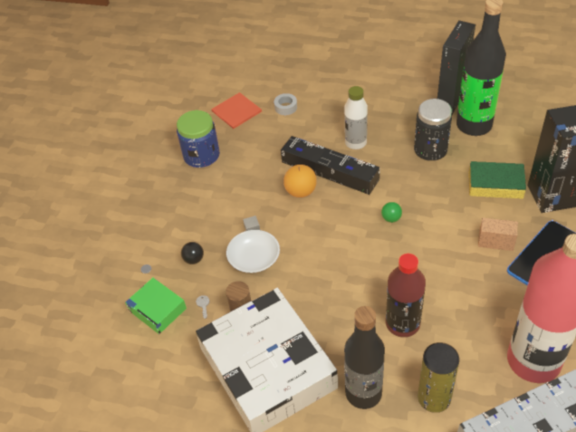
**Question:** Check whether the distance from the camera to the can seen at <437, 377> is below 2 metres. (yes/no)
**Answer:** Yes.

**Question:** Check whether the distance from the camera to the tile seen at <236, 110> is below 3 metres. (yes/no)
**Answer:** Yes.

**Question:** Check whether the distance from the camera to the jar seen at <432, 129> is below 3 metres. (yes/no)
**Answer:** Yes.

